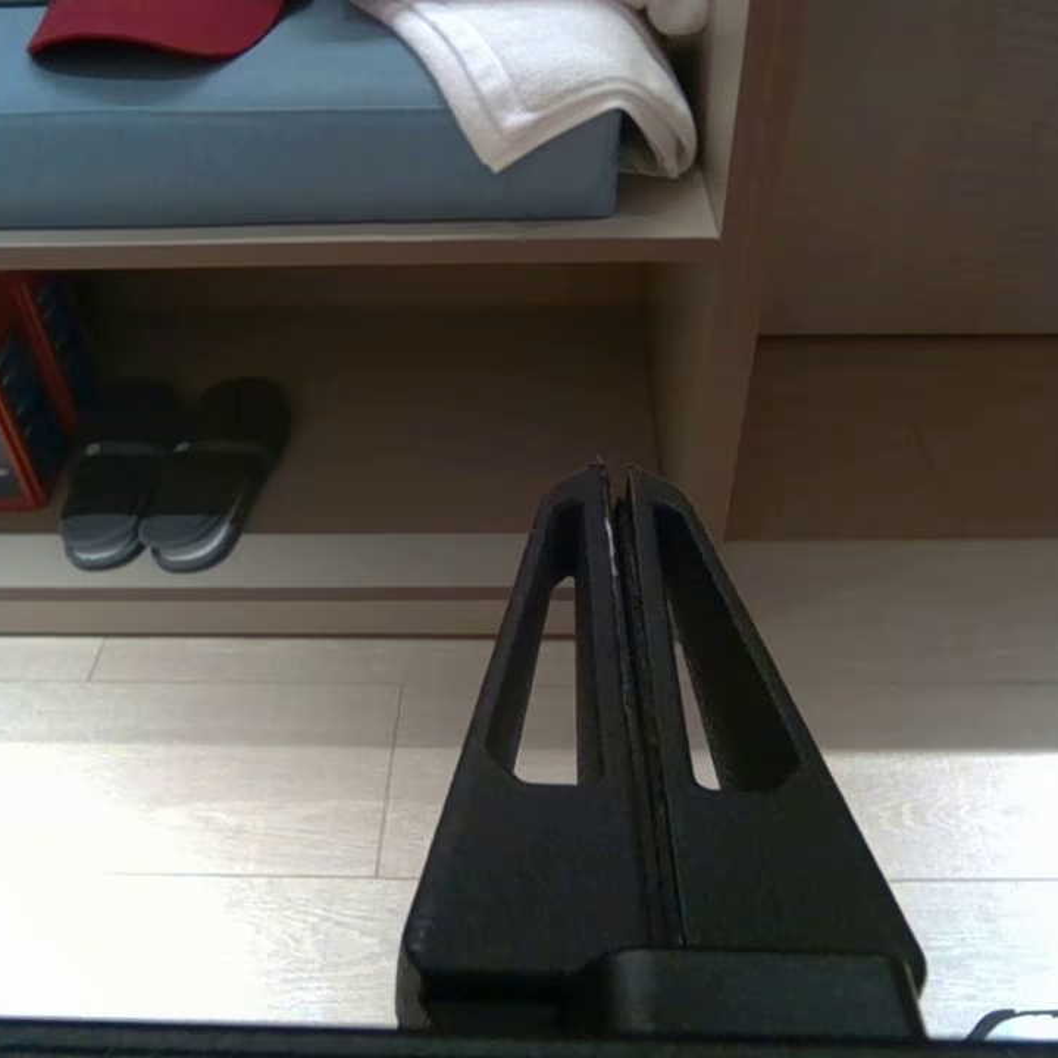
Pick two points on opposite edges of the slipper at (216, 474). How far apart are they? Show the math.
Real span ≈ 10.2 cm
Edge pixels: (172, 452), (257, 495)
Span in the image = √((257 − 172)² + (495 − 452)²) = 95 px
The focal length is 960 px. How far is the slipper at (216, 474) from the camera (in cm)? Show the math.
Distance from the camera = focal length × real span ÷ span in the image = 960 × 10.2 ÷ 95 = 103.1 cm
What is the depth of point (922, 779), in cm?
83.8
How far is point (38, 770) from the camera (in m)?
0.858
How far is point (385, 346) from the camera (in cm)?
119.1
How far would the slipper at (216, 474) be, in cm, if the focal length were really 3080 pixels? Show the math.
Distance from the camera = focal length × real span ÷ span in the image = 3080 × 10.2 ÷ 95 = 330.7 cm
